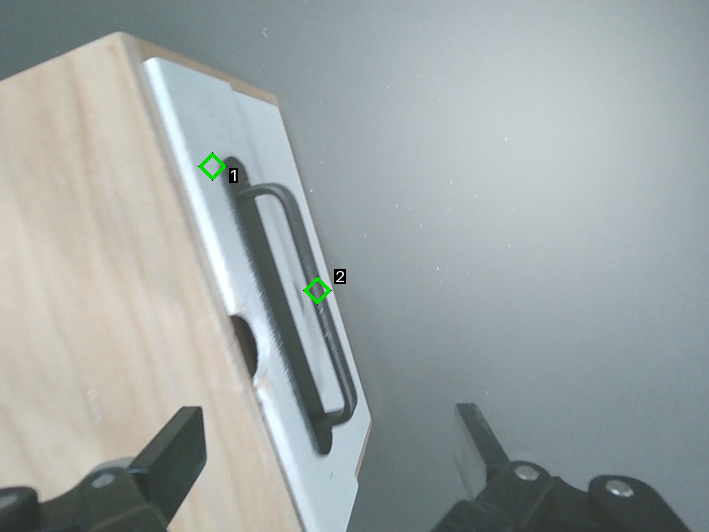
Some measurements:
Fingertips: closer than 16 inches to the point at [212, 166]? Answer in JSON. {"result": true}
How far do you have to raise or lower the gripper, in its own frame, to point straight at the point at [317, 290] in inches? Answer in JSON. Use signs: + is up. {"up_in": 1.6}
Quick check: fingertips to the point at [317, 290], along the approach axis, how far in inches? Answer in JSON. {"result_in": 4.2}
